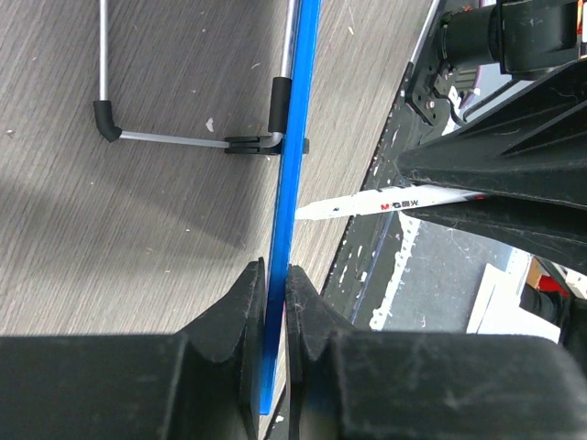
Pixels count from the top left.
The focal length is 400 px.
The white marker at pixel <388, 199> — how far ahead of the fingertips along the approach axis?
Options: 0.007 m | 0.030 m | 0.004 m | 0.015 m
Answer:
0.030 m
Is the gripper more to the left than the white marker at pixel <388, 199> is?
Options: Yes | No
Answer:
Yes
